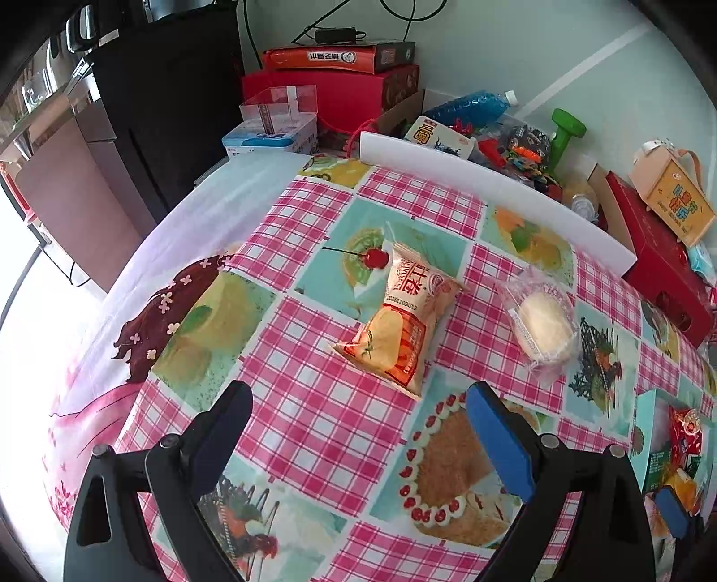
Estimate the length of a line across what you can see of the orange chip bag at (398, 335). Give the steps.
True size: about 8.1 cm
Endpoints: (375, 374), (439, 270)
Apparent size = sqrt((439 - 375)^2 + (374 - 270)^2) = 122 px
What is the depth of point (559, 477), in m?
0.05
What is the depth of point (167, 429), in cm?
16.2
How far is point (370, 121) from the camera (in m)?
0.32
